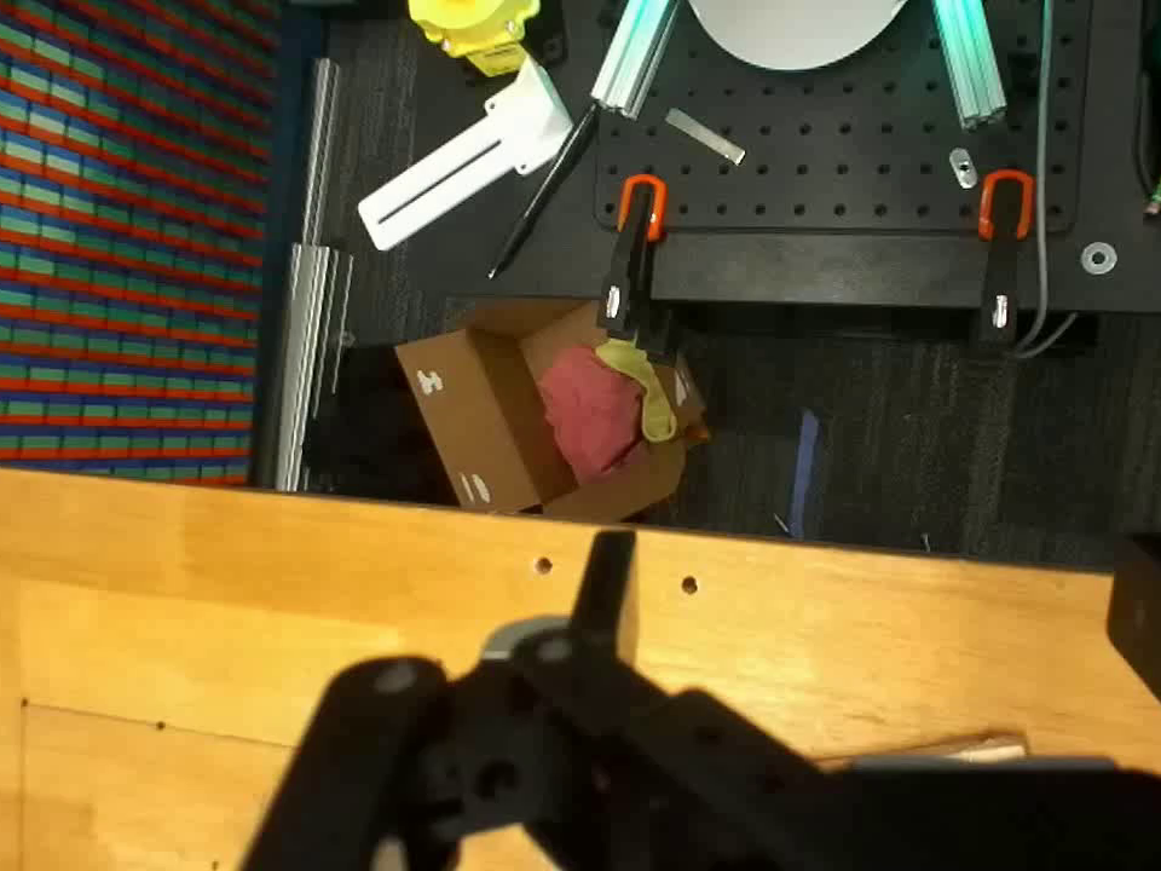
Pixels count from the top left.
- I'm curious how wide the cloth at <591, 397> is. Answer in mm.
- approx. 138 mm
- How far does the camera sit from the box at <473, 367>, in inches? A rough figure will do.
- approx. 47 in
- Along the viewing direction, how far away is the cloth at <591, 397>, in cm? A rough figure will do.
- approx. 130 cm
